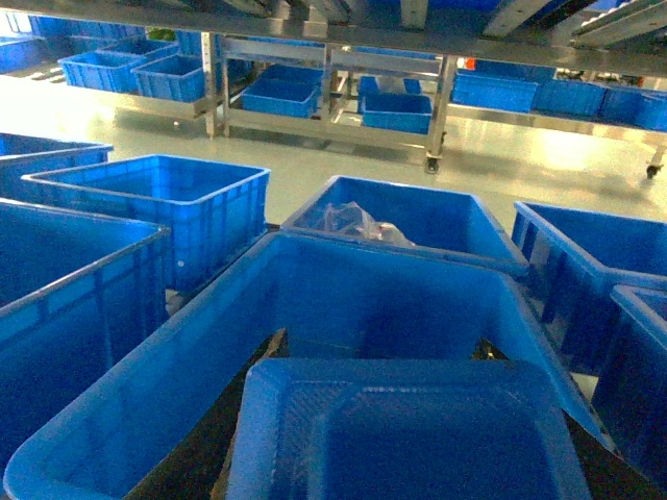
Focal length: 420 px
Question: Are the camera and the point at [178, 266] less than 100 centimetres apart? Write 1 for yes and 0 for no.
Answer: 1

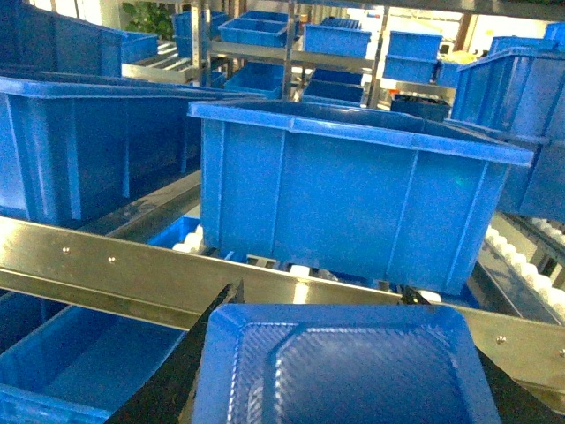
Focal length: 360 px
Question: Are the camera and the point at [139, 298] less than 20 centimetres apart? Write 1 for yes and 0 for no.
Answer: 0

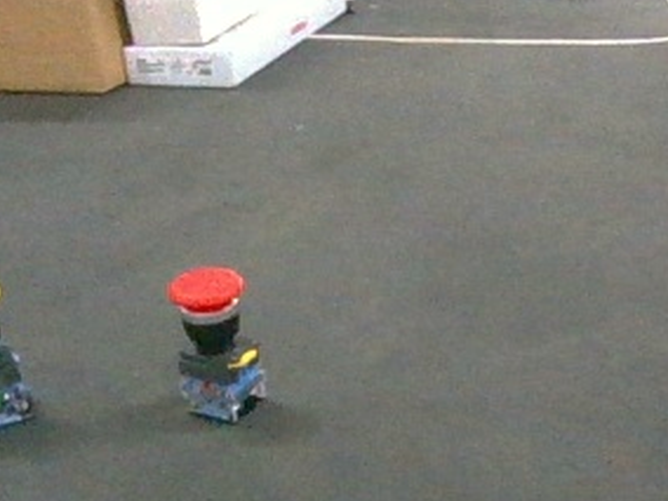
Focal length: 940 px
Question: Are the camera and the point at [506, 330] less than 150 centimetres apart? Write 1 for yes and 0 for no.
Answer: 1

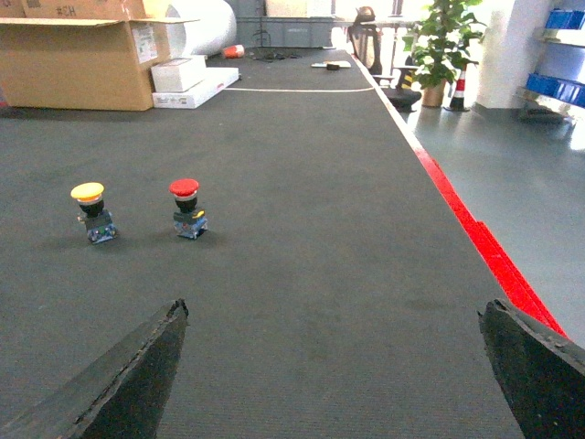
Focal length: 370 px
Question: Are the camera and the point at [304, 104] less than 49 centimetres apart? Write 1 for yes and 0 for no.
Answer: 0

